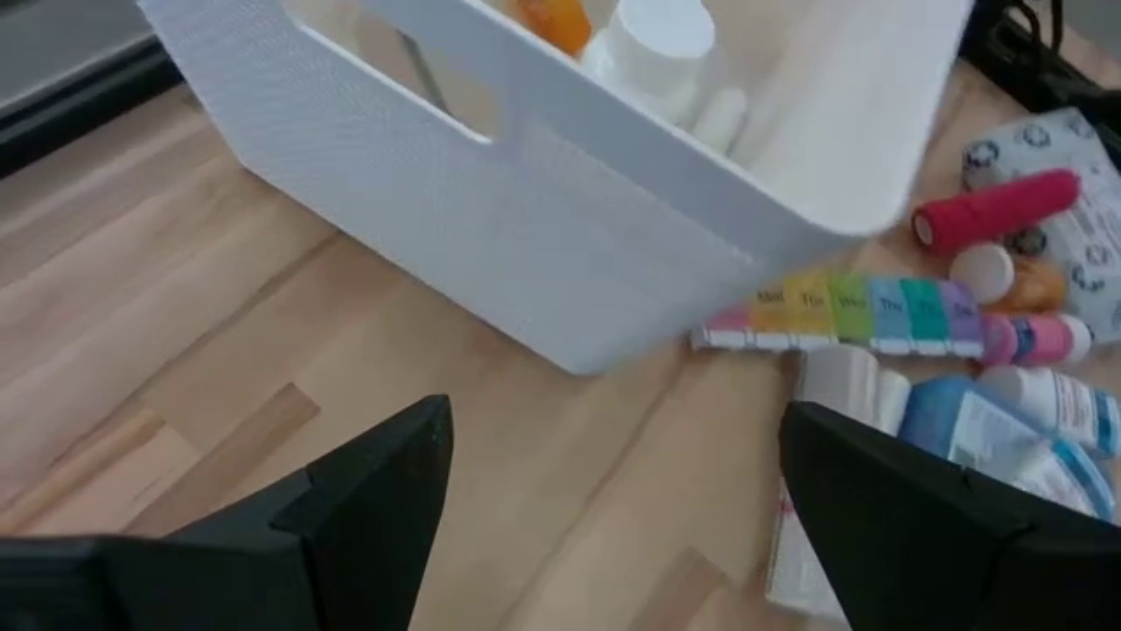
> How wide is the white round cap at (983, 269) from the gripper's point of view?
42 mm
> What distance separates the white bottle at (1076, 412) from the white round cap at (983, 269)?
114 mm
